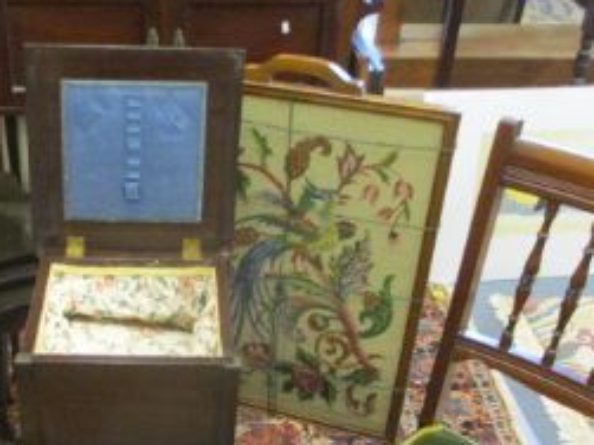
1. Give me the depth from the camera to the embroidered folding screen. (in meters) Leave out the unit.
2.35
